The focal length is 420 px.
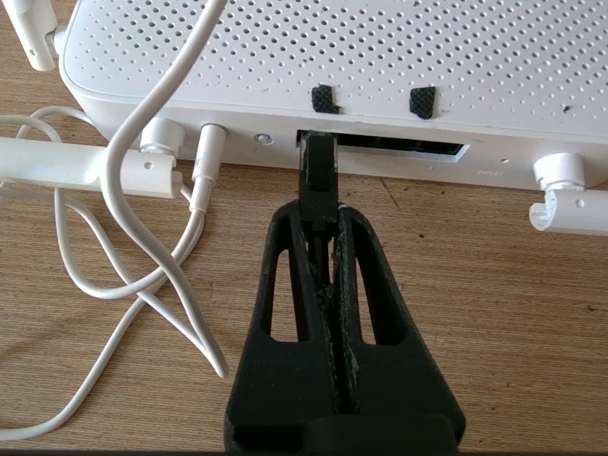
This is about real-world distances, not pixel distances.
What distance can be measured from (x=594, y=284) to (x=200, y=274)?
0.135m

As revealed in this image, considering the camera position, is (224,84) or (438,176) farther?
(438,176)

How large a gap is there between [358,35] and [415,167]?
0.153 feet

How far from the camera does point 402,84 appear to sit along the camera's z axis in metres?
0.126

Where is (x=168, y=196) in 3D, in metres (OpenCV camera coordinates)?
(-0.042, -0.010, 0.126)

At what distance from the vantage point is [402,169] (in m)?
0.147

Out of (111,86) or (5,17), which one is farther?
(5,17)

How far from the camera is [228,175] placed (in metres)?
0.153

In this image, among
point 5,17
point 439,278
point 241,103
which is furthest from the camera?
point 5,17

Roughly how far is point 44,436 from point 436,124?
0.150 metres

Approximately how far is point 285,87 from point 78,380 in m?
0.111

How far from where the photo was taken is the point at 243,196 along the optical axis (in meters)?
0.151

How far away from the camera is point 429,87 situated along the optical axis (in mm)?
124

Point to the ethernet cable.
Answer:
[318,174]

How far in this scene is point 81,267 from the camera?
0.455 ft

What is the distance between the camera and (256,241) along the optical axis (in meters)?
0.145

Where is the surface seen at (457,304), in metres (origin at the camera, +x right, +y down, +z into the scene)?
(0.051, 0.026, 0.140)

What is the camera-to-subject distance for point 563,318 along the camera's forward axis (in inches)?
5.53
